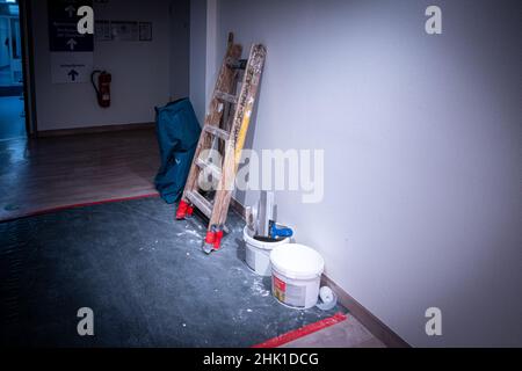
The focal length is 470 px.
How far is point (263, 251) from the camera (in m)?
2.896
